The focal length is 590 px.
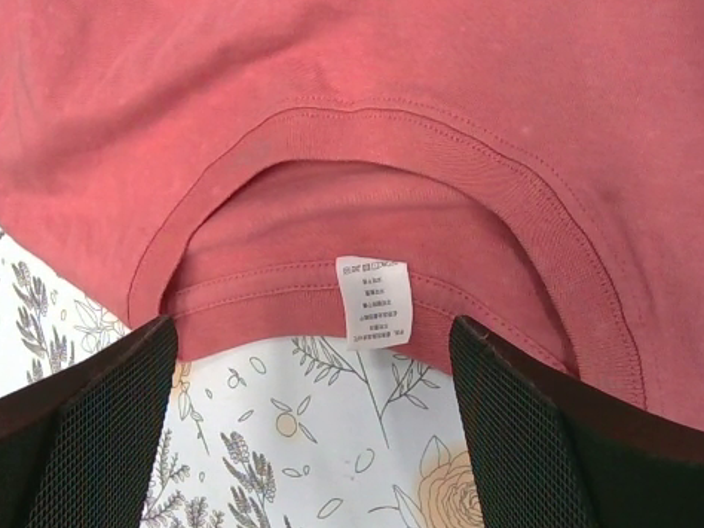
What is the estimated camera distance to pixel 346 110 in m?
0.213

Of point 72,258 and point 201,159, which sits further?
point 72,258

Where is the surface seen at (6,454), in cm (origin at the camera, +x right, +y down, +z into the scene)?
(-4.2, 2.3, 6.8)

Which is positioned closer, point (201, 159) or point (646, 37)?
point (646, 37)

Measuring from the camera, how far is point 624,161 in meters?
0.182

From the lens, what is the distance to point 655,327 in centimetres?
18.1

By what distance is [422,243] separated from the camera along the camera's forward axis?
205mm

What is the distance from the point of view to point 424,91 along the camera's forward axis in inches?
7.99

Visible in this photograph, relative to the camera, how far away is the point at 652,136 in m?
0.179

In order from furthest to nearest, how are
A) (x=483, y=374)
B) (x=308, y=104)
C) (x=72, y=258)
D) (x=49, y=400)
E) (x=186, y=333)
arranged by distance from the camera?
(x=72, y=258), (x=186, y=333), (x=308, y=104), (x=483, y=374), (x=49, y=400)

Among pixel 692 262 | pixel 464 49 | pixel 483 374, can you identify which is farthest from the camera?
pixel 464 49

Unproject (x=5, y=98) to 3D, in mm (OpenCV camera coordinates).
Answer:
(-173, -82, 278)

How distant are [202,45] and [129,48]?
40mm

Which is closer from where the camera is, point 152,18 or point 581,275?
point 581,275

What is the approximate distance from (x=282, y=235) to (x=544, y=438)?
150 millimetres

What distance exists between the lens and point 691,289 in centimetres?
17.7

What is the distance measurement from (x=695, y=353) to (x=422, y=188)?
0.317 ft

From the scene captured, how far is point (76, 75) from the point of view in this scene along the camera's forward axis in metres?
0.252

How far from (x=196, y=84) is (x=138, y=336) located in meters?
0.144

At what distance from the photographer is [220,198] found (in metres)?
0.233

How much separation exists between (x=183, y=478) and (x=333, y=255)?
119mm

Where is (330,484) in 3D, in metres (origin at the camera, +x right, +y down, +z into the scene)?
(-0.008, 0.083, 0.222)

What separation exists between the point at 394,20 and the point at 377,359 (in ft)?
0.397
